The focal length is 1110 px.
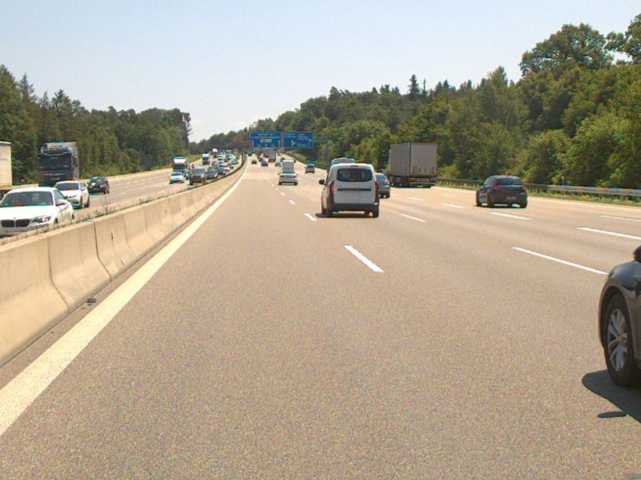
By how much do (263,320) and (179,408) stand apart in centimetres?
425

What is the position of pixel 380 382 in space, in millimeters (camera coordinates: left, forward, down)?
(-434, 8136, 982)

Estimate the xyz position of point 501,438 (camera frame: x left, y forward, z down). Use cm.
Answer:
(-105, 657, 110)

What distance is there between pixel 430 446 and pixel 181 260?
13039 mm

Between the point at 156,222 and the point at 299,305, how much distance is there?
40.1ft

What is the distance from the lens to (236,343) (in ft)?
32.7

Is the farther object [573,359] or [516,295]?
[516,295]

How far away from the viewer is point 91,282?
13.6 metres

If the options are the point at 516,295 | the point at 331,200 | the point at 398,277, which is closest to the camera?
the point at 516,295

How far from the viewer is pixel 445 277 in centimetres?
1663

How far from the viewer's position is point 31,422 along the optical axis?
679cm

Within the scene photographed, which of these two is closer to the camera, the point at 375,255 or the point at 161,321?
the point at 161,321

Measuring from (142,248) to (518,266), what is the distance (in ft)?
21.6

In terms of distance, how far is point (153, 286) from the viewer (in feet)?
48.4

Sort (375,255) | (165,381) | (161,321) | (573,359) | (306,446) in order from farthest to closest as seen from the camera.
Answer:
1. (375,255)
2. (161,321)
3. (573,359)
4. (165,381)
5. (306,446)

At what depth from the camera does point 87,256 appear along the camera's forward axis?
1426 cm

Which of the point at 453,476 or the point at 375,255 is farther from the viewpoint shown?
the point at 375,255

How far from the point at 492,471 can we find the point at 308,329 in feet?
17.1

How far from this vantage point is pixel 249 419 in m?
6.98

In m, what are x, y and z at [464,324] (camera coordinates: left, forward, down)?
(-1.46, 11.40, 0.82)

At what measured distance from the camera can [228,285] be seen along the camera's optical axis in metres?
15.0

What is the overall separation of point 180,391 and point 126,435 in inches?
52.5

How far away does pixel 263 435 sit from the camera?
653 centimetres
